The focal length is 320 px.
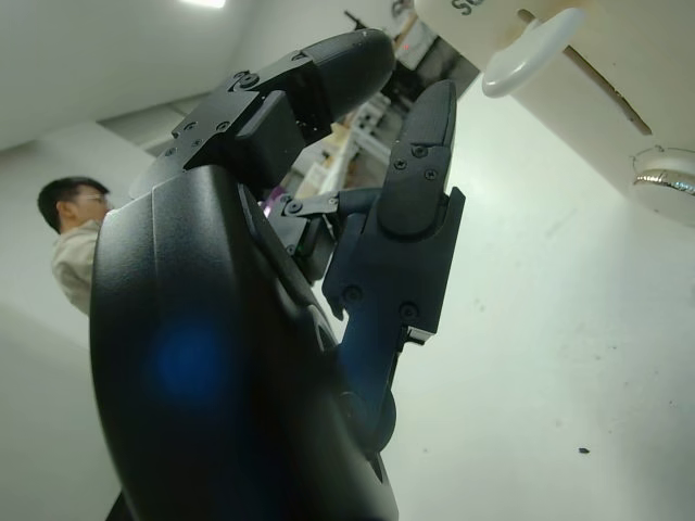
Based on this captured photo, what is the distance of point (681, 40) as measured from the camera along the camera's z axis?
0.073 meters

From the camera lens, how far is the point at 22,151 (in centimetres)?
222.5

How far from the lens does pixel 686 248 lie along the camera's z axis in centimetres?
13.5

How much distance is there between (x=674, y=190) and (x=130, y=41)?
3236 millimetres

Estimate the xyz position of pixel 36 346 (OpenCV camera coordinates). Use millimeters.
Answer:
(-1602, 502, 1678)

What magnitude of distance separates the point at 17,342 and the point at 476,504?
2.330m

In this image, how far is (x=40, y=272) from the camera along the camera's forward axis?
1.875 m

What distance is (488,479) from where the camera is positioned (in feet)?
0.529

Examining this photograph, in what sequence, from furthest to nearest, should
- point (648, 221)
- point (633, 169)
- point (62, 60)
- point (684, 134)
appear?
point (62, 60), point (648, 221), point (633, 169), point (684, 134)

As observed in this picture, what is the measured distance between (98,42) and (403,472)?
10.135 feet

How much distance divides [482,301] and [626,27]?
182 mm

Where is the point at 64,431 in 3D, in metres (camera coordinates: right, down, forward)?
(-1.338, 0.875, 1.540)

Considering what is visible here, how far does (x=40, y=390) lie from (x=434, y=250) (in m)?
2.254

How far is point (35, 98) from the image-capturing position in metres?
2.130

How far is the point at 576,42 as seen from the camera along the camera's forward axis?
9.2 cm

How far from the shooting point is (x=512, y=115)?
0.342 metres

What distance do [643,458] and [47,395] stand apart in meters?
2.250

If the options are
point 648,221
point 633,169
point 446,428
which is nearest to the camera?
point 633,169

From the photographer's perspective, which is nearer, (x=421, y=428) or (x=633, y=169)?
(x=633, y=169)

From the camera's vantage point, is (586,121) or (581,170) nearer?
(586,121)

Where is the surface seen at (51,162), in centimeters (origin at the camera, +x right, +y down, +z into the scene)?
(-205.6, -64.4, 227.7)

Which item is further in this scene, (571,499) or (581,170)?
(581,170)

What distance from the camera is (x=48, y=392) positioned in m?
1.593
